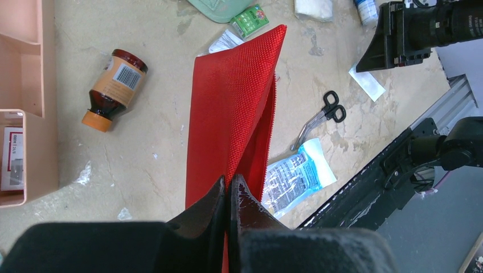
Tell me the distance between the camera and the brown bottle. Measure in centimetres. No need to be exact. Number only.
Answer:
28
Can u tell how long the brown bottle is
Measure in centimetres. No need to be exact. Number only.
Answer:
10
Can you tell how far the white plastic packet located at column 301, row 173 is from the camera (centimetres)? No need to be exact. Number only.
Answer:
40
